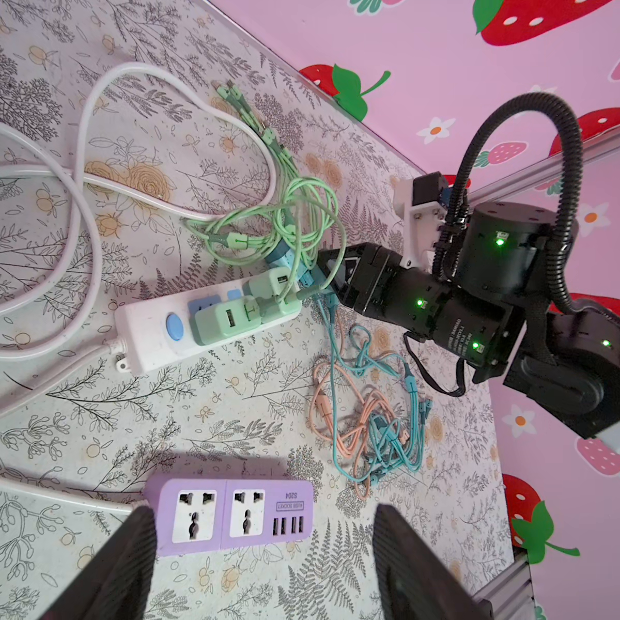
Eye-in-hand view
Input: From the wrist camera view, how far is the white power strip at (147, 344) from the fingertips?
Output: 19 centimetres.
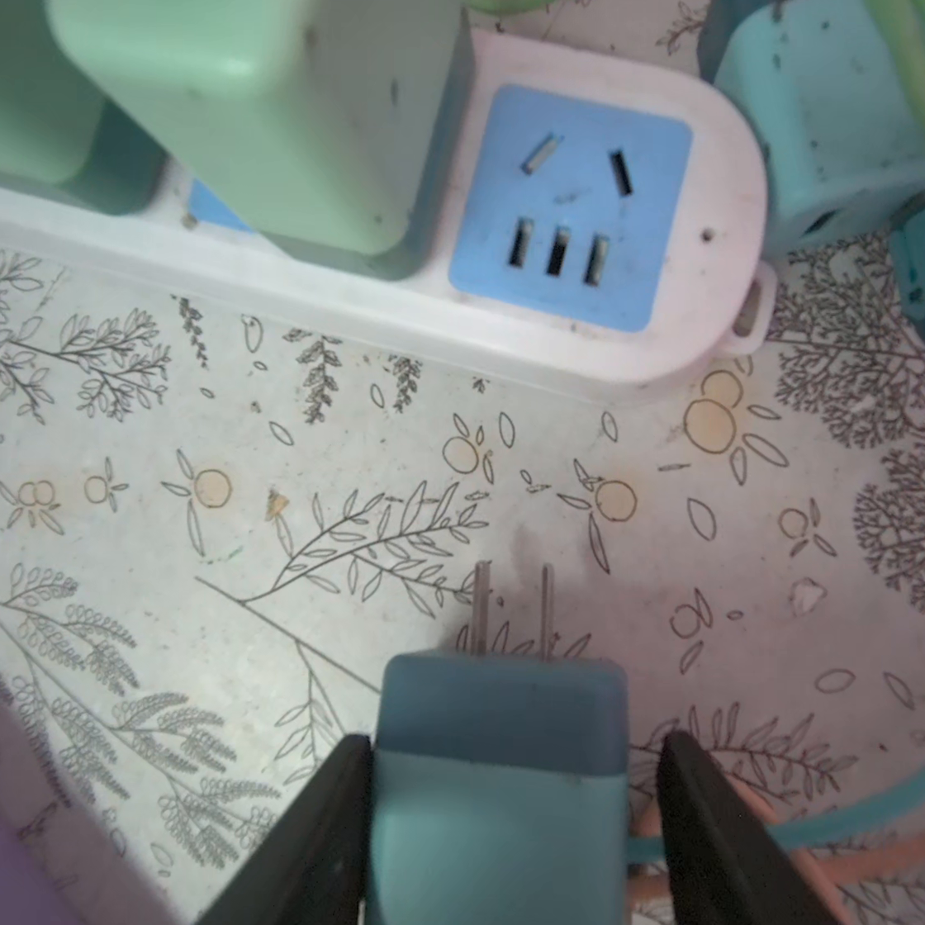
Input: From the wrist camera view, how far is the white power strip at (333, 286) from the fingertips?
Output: 8 centimetres.
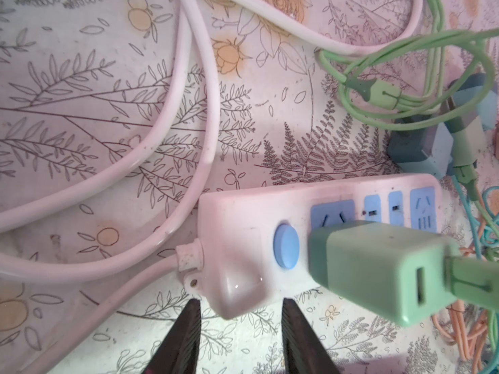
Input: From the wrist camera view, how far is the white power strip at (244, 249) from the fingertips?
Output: 2 centimetres.
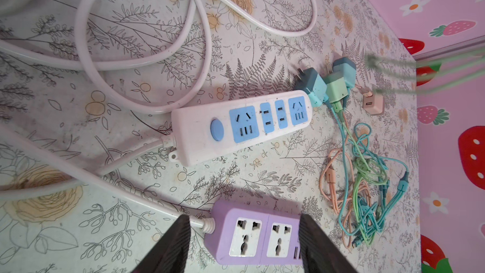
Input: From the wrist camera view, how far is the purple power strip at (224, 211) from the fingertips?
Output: 9 centimetres.
